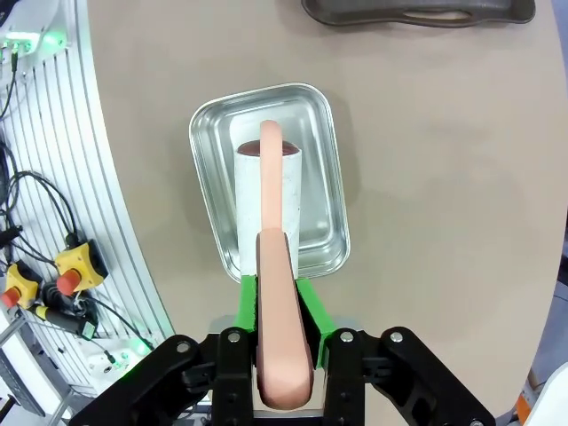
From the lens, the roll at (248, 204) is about 190 millimetres away.
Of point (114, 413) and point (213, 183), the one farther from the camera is point (213, 183).
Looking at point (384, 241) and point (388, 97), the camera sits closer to point (388, 97).
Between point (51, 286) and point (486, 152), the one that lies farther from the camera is point (51, 286).
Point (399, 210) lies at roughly 348 millimetres from the camera.
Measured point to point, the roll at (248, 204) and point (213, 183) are 139 millimetres apart.
